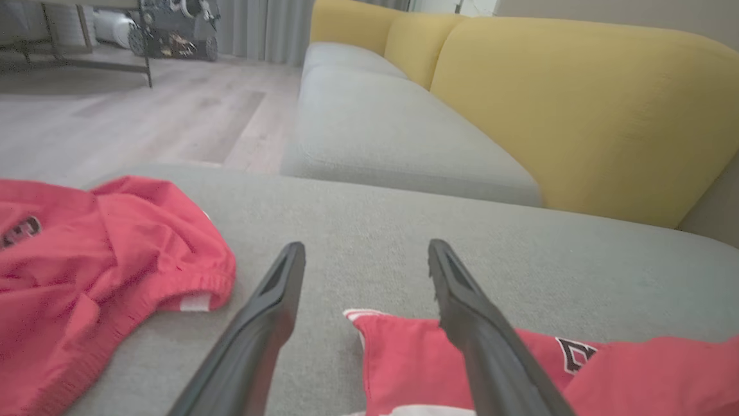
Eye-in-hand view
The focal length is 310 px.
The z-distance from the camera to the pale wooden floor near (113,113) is 1.43 metres.
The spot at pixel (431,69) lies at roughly 1.59 metres from the camera.
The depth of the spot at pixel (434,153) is 0.66 metres.
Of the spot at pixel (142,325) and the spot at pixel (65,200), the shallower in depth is the spot at pixel (142,325).
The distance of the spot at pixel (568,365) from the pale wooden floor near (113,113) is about 1.88 metres.
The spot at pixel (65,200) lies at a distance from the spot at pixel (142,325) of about 0.13 metres.
